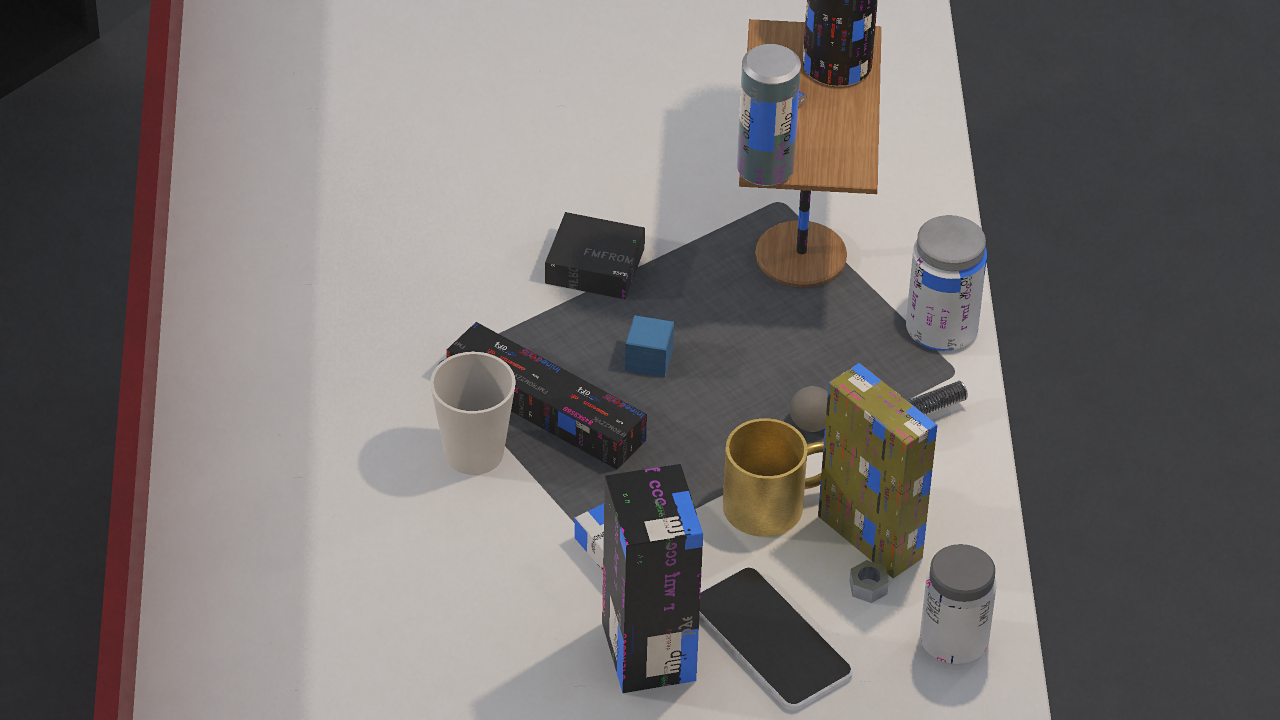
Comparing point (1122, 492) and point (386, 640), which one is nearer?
point (386, 640)

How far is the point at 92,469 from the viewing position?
445.5 cm

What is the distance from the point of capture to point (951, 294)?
3.570 meters

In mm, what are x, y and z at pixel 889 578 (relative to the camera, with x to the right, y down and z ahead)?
(226, 198, 3434)

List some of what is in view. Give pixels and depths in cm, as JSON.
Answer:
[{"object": "mug", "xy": [766, 476], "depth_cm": 341.0}]

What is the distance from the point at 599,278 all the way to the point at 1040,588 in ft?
3.021

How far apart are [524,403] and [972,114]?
151.1cm

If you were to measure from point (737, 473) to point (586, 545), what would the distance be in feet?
0.502

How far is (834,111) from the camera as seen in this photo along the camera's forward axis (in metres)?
3.562

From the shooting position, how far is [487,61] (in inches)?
153.89

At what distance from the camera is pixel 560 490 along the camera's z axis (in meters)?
3.500

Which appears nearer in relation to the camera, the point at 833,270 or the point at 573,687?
the point at 573,687

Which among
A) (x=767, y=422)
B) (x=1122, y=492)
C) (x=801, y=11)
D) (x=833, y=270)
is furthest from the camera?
(x=1122, y=492)

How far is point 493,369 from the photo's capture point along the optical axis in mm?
3491

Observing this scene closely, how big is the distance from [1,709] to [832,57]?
4.226 ft

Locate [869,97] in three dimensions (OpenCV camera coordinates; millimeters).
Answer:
(216, -247, 3577)

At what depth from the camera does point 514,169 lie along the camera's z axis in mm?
3798

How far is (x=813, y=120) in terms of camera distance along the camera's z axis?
3553 mm
